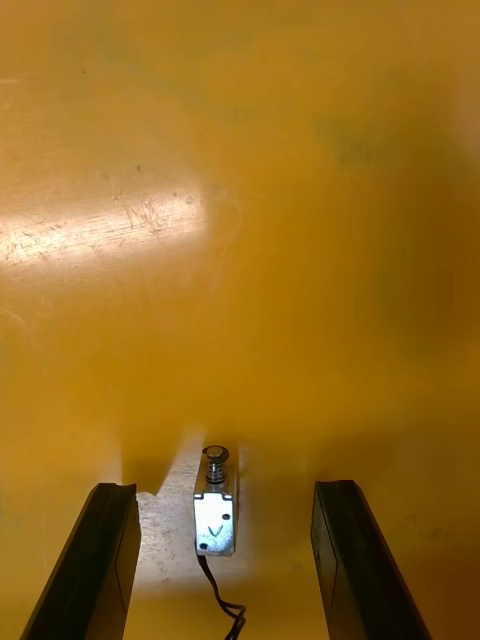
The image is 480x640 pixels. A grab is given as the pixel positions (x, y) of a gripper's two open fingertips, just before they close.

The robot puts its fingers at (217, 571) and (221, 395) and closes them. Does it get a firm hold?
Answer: Yes

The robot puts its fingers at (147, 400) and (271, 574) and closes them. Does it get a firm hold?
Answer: Yes

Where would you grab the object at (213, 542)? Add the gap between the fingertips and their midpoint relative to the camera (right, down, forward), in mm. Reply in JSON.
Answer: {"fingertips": [[155, 487], [276, 491]], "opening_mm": 32, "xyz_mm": [-4, 48, 104]}

